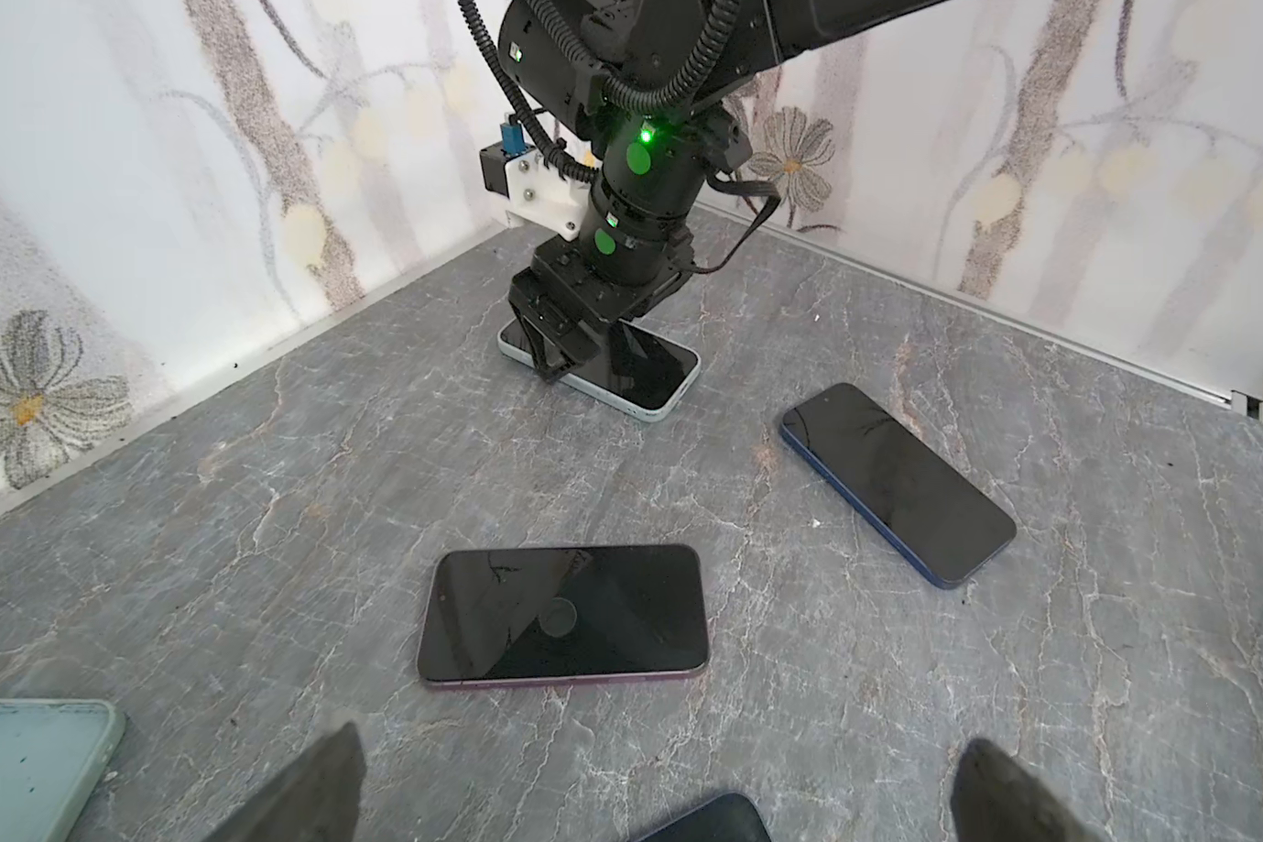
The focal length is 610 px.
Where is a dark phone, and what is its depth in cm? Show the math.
Position in the image: (931, 514)
Opposite edges: (814, 396), (983, 562)
Span in pixels = sqrt((983 - 814)**2 + (562 - 396)**2) = 237 px
Physical span ~ 14.3 cm
Depth = focal length * physical span / span in pixels = 610 * 14.3 / 237 = 36.8 cm
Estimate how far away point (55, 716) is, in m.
0.29
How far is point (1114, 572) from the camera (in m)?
0.36
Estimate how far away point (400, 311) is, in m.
0.52
